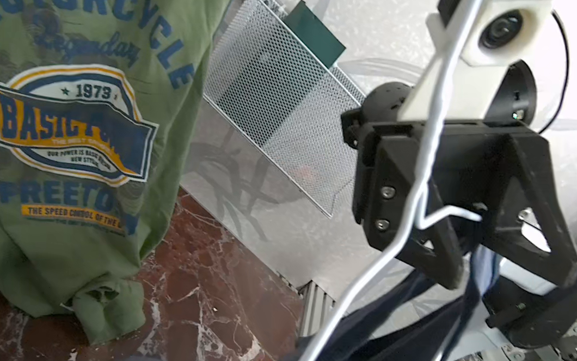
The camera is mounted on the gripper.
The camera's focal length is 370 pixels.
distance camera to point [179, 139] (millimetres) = 420
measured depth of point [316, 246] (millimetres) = 853
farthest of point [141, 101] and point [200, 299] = point [200, 299]
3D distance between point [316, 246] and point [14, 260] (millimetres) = 594
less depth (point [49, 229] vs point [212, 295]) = point [49, 229]
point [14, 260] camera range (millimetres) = 402
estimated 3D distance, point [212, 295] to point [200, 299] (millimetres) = 28
